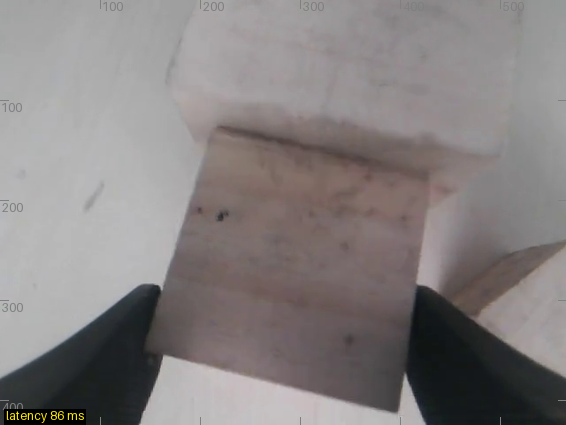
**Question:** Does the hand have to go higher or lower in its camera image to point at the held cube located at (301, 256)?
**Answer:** Up

